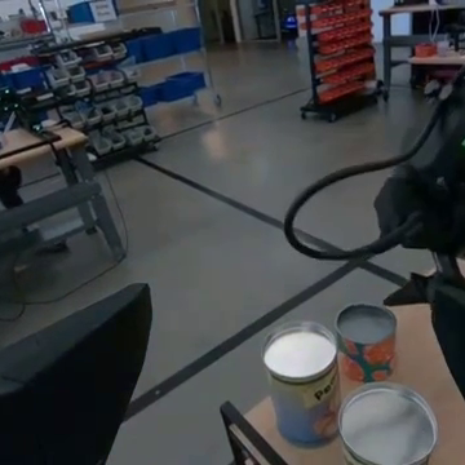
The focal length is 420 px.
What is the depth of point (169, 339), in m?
2.057
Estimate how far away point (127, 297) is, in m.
0.094
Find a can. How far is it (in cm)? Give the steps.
Location: (300, 348)
Endpoints: (270, 385), (337, 380)
Span in pixels = sqrt((337 - 270)^2 + (385 - 380)^2) = 67 px
Physical span ≈ 5.8 cm
Distance from the camera = focal length * physical span / span in pixels = 420 * 5.8 / 67 = 36.4 cm
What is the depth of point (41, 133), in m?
2.475
